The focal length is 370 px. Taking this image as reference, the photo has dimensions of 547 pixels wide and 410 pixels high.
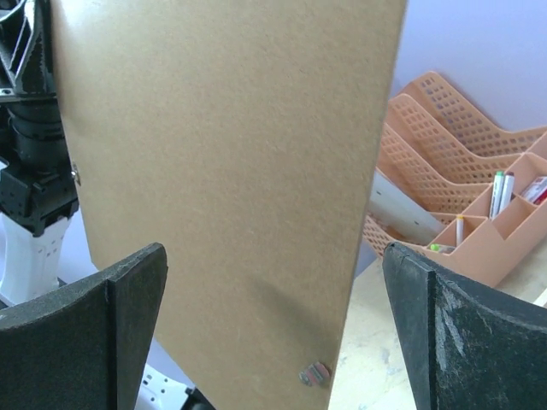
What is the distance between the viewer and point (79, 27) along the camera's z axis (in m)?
0.245

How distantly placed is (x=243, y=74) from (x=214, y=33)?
23 millimetres

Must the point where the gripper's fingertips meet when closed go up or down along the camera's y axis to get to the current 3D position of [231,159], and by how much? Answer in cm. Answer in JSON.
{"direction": "up", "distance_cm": 3.7}

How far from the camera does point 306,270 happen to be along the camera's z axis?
0.469ft

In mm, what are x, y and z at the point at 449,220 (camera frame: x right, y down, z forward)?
(293, 26, 612)

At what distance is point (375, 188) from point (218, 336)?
0.440 meters

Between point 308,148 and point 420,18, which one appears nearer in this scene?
point 308,148

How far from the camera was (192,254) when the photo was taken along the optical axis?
21.3 centimetres

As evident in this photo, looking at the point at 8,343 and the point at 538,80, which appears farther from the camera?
the point at 538,80

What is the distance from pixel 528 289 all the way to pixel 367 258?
0.421 m

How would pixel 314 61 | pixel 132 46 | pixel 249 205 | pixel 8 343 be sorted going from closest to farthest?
pixel 8 343 → pixel 314 61 → pixel 249 205 → pixel 132 46

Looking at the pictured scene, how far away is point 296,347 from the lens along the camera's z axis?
16.1 cm

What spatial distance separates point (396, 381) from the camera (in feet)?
1.708

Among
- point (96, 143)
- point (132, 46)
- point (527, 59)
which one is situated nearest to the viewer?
point (132, 46)

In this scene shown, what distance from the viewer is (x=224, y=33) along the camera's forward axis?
0.143m

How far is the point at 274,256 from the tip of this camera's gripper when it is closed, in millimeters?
7

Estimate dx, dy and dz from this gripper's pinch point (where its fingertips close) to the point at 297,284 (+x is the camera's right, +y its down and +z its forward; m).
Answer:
(0.009, 0.014, -0.001)

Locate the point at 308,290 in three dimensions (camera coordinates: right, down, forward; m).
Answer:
(0.014, 0.034, 0.145)

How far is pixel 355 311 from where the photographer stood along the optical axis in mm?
751

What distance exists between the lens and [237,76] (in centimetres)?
14.4

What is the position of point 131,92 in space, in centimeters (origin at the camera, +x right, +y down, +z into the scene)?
(-8.3, -6.5, 21.7)

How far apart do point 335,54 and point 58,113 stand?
33.0 centimetres

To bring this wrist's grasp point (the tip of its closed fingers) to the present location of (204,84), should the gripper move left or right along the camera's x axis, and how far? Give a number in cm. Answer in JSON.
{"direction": "left", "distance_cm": 3.0}

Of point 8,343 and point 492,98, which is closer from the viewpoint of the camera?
point 8,343

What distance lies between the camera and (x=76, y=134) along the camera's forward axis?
0.313m

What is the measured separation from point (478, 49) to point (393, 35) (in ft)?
2.289

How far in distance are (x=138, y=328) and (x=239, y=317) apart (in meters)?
0.082
